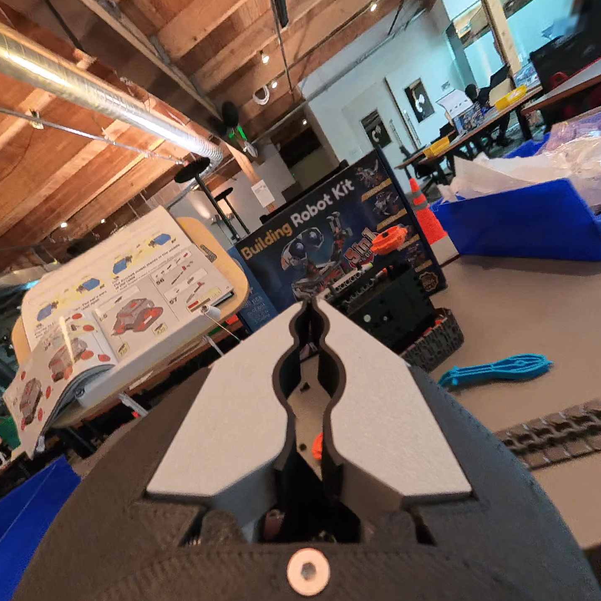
Let me know whether point (565,259) is farther from the camera than 20 cm. -> Yes
Which object has the greater depth, point (92,409) or point (594,356)? -> Point (92,409)
Depth of point (313,521) from the viewer? Use centimeters. -> Approximately 25.6 cm
Compared with point (443,321), is point (55,100) closer to the camera? -> No
depth of point (509,439)
Use centimeters. -> Approximately 22.3 cm
If I drew a straight line from point (594,356) to point (443,321), how long would it be? Use centimeters. -> Approximately 13.1 cm
Report the point-to-point distance between point (55,100) and point (565,259). Use centimeters. -> Approximately 528.8 cm
